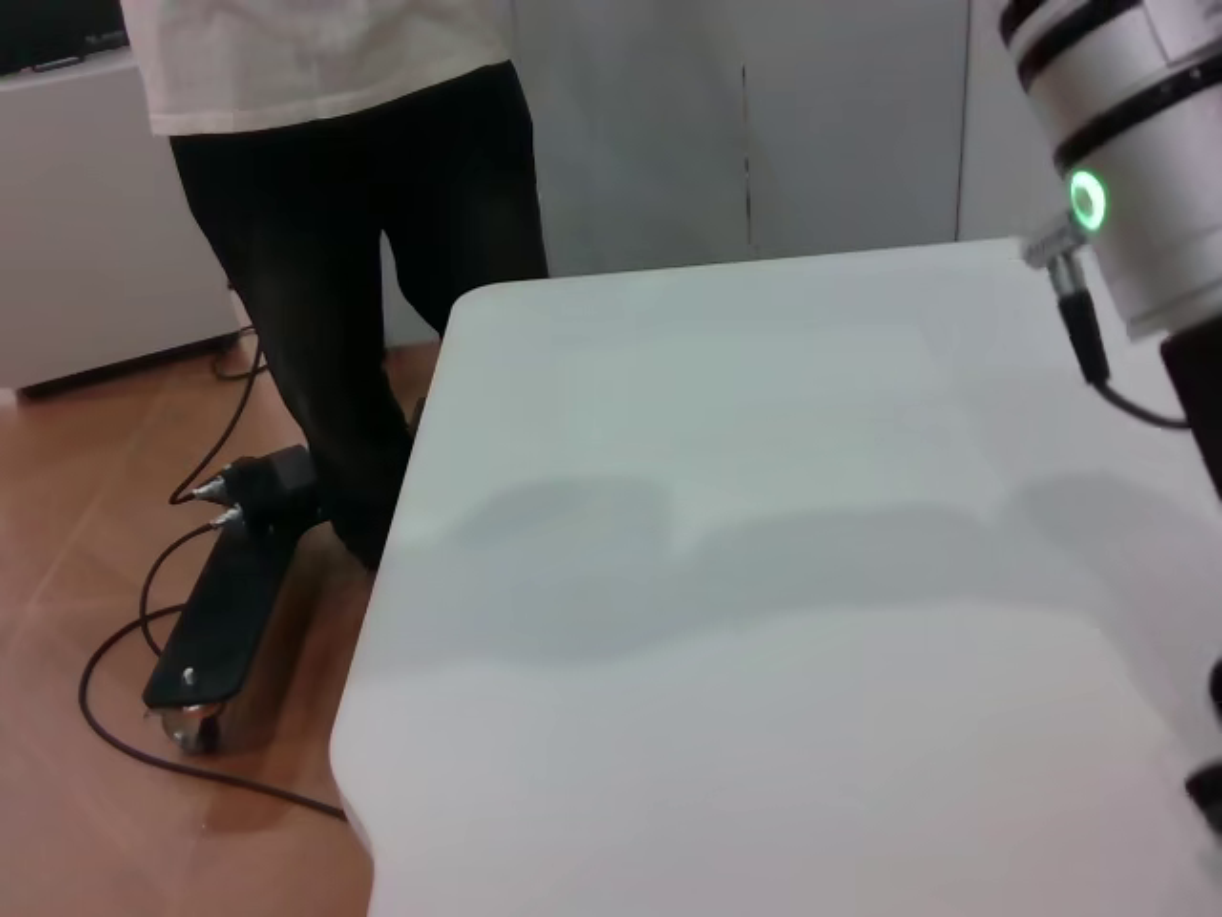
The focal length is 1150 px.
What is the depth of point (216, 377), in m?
2.24
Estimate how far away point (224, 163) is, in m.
1.24
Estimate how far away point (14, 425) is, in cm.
216.1
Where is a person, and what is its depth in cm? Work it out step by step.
Location: (354, 211)
Opposite edges: (236, 289), (535, 196)
Apparent size = sqrt((535 - 236)**2 + (289 - 196)**2) = 313 px
Actual size ~ 37.0 cm
Distance from the camera = focal length * actual size / apparent size = 1150 * 37.0 / 313 = 135.9 cm
